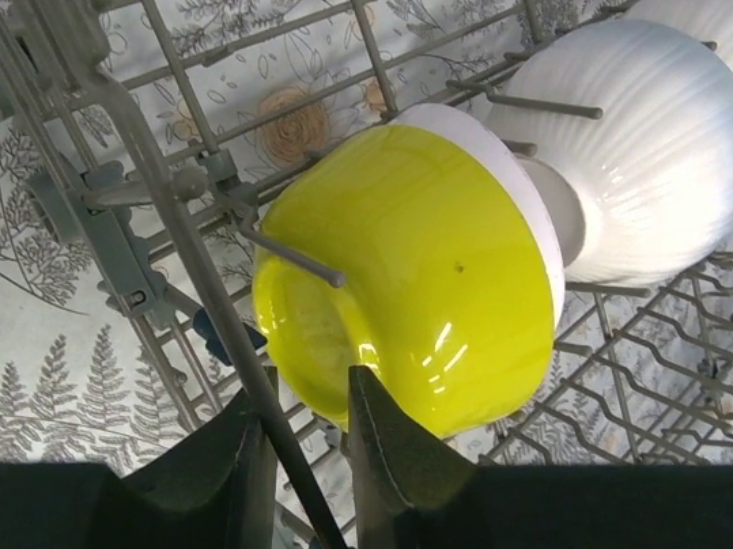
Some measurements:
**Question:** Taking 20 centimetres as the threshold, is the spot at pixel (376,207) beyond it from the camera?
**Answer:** No

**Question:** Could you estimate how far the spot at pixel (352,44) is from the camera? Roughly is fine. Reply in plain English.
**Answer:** Around 29 centimetres.

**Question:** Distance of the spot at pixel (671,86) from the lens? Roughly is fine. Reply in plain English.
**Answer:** The camera is 22 centimetres from the spot at pixel (671,86).

